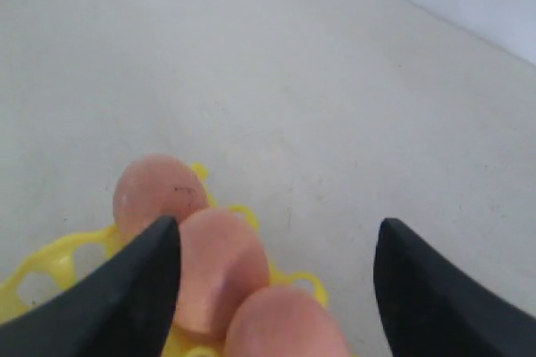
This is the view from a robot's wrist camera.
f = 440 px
fingertip-to-brown egg at (156,186) distance:
9.0 cm.
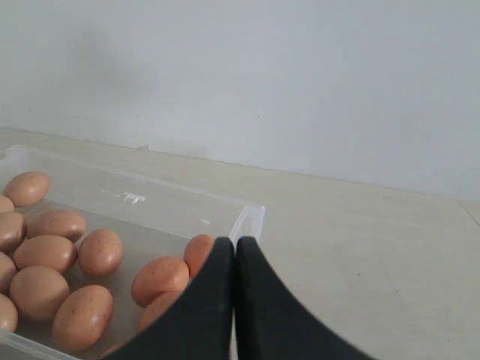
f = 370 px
fingertip-to-brown egg at (82,318) distance:
24.0 cm.
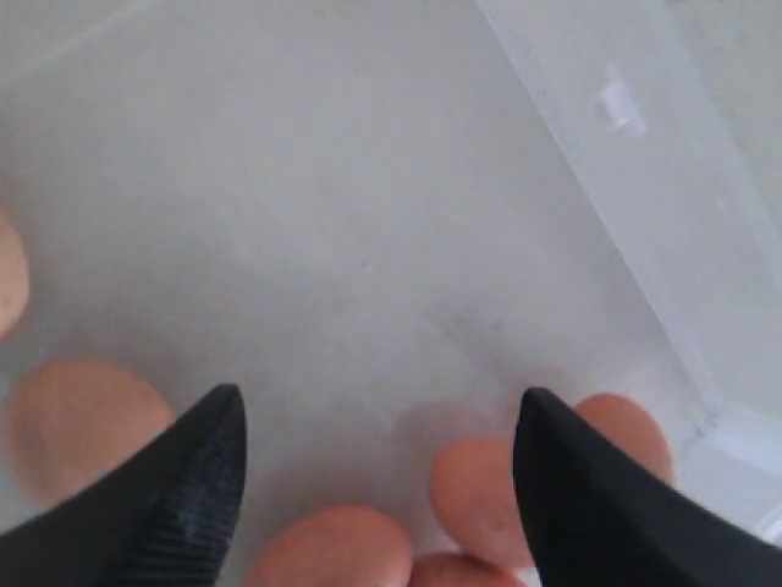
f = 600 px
fingertip-to-brown egg at (346,544) distance:
9.4 cm.
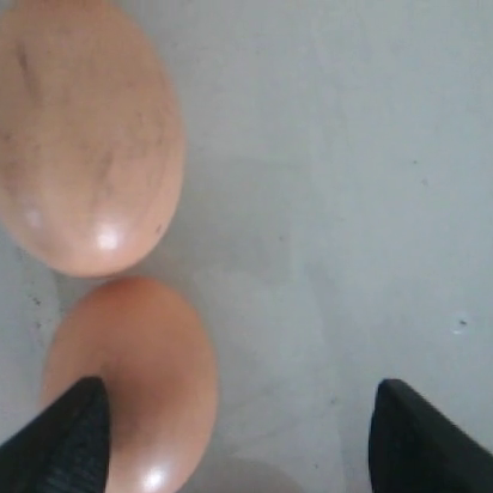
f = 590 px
fingertip-to-brown egg at (133,334) distance:
3.2 cm.
